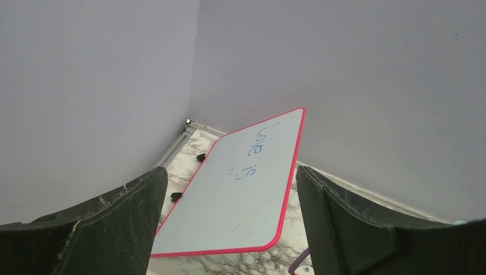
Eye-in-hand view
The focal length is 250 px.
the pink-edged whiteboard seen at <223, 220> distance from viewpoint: 43.6 centimeters
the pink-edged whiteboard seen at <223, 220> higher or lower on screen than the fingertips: Lower
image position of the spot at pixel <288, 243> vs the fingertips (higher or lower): Lower
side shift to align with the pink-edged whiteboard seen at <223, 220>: Left by 3.0 centimeters
